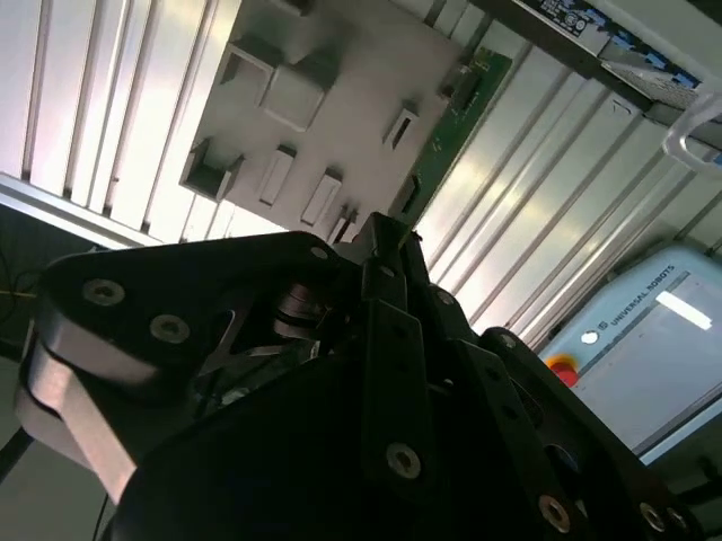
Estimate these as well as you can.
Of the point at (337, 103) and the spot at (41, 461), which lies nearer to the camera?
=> The point at (337, 103).
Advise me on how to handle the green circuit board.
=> Hold it gently by its edges and avoid touching the components or contacts.
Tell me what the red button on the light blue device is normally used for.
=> It is normally used as an emergency stop to halt the robot quickly.
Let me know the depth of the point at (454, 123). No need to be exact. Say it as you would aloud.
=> Six inches.
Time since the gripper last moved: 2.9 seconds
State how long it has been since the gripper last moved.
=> It has been 2.9 seconds since the gripper last moved.
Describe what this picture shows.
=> A black robotic gripper is seen close up over a ribbed metal surface, with a grey fixture, a green circuit board and a light blue Universal Robots control device nearby.
